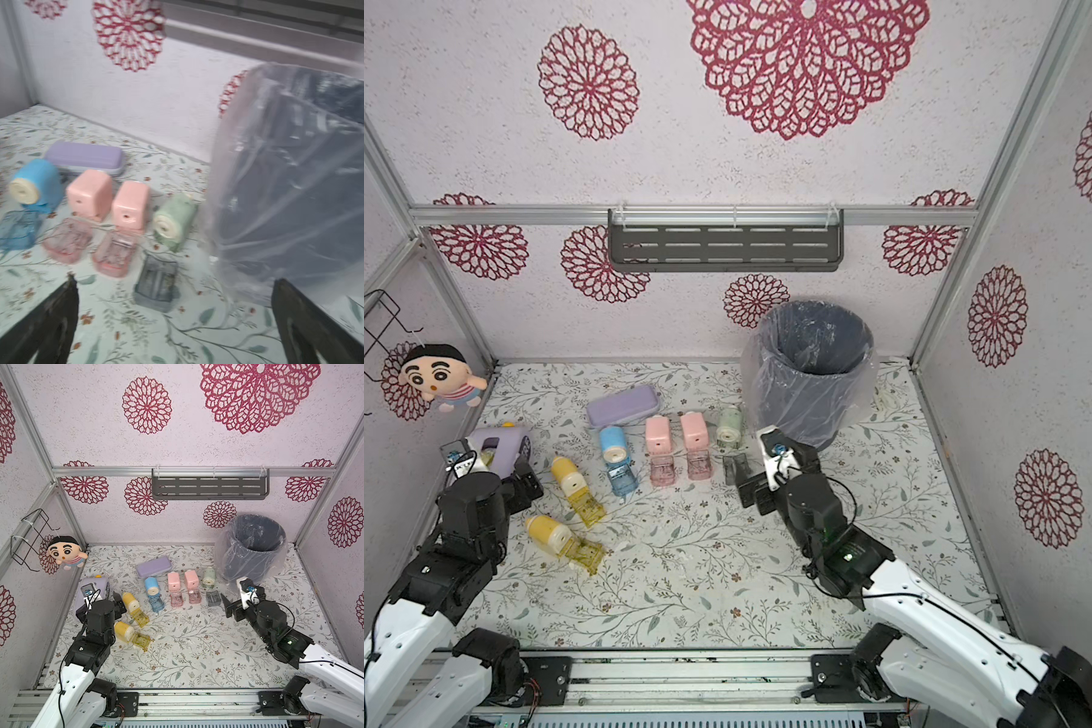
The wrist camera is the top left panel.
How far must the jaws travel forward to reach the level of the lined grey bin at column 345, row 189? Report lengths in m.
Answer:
Something like 0.086 metres.
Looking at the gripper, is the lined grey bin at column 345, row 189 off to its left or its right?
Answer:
I'd say right.
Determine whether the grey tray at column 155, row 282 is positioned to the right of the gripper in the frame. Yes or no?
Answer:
No.
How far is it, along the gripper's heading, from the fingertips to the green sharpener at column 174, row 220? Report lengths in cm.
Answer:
About 19.5 centimetres along the axis.
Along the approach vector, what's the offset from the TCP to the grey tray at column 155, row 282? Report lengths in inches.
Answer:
The grey tray at column 155, row 282 is 6.4 inches ahead.
